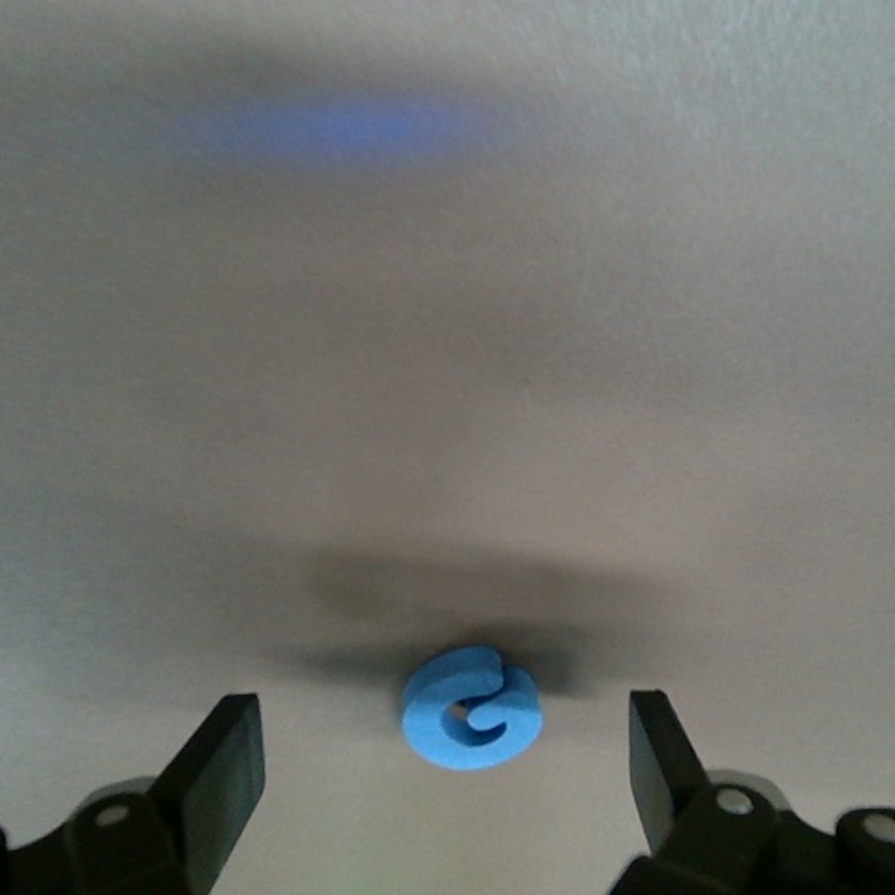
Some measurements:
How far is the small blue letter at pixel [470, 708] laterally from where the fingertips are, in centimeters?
right: 0.5 centimeters
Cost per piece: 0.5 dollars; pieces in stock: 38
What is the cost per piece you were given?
0.5 dollars
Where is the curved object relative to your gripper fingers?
It is on the pale surface, between my two gripper fingers.
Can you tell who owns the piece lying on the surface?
No, I can't tell who owns it from this view.
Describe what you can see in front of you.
I see a plain, pale surface with soft shadows and a blurry blue patch of light near the top. A small blue curved piece that looks like a letter or number lies near the bottom. My two dark gripper fingers show at the lower left and lower right.
